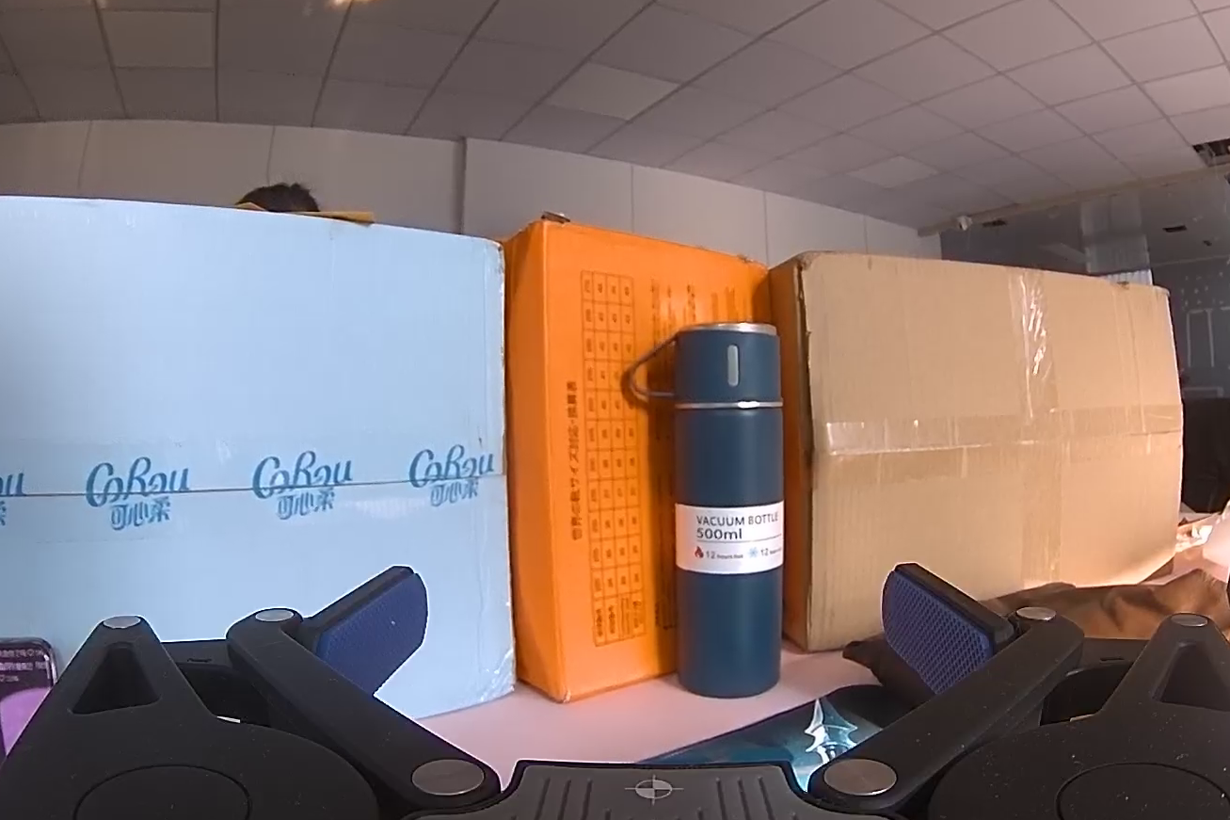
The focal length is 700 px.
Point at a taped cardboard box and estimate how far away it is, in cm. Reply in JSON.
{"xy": [984, 441], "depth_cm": 47.9}
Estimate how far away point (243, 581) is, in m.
0.285
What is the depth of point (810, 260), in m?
0.462
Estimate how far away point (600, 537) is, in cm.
40.5
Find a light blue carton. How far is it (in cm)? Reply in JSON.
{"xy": [184, 431], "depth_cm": 27.1}
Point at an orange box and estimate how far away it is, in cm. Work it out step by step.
Pixel: (589, 450)
Endpoints: (634, 235), (642, 681)
Size in pixels = √((642 − 634)² + (681 − 235)²) = 446 px
Real size ≈ 27.9 cm
Depth = focal length × real size / size in pixels = 700 × 27.9 / 446 = 43.8 cm
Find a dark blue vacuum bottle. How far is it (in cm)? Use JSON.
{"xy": [730, 506], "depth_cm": 39.0}
